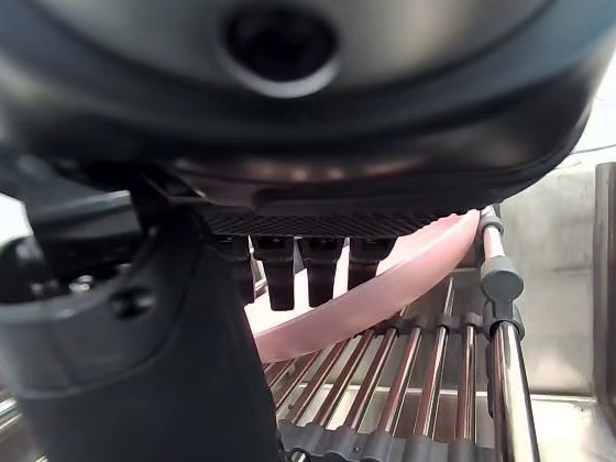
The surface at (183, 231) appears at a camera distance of 62 mm.
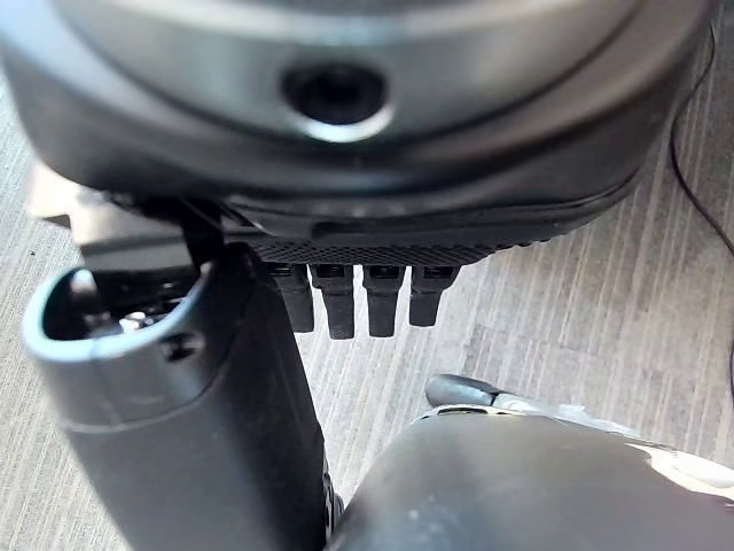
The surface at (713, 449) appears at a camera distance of 510 mm.
